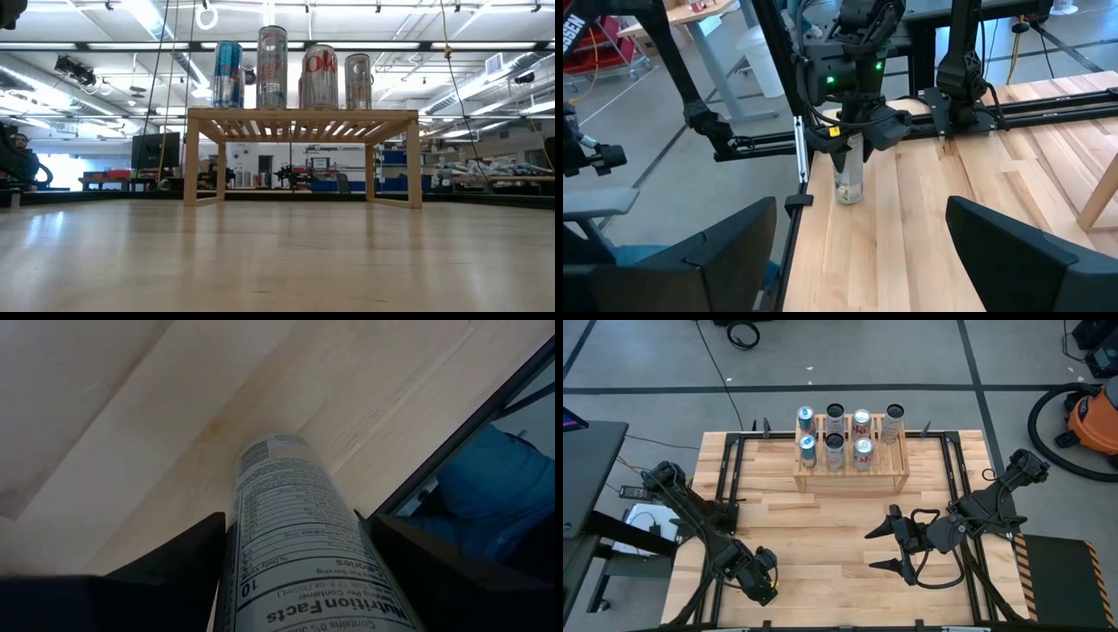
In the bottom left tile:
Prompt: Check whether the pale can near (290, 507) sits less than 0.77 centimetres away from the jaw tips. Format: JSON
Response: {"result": false}

